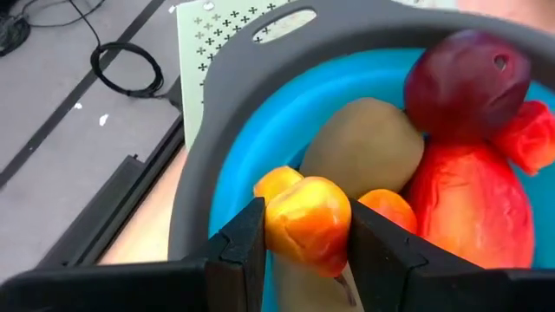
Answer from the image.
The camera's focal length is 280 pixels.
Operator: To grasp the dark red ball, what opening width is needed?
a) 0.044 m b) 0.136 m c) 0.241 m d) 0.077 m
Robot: a
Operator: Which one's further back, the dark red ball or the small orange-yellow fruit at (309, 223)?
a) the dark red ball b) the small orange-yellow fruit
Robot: a
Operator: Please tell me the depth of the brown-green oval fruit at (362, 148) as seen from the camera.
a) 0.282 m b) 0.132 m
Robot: b
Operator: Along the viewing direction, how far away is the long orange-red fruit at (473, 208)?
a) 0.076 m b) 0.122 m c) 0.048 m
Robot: b
